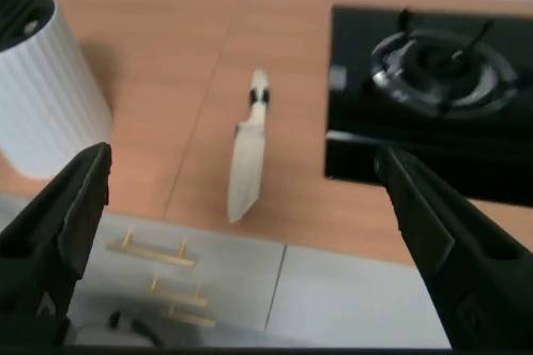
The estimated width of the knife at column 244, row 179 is 0.041 m.
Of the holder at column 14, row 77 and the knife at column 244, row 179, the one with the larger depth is the knife.
